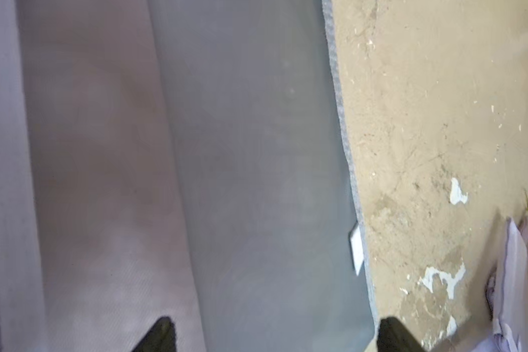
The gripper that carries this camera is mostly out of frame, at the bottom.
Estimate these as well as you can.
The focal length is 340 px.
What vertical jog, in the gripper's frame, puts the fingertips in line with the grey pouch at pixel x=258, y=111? Up: 29 mm.
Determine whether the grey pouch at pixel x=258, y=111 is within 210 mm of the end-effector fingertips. Yep.
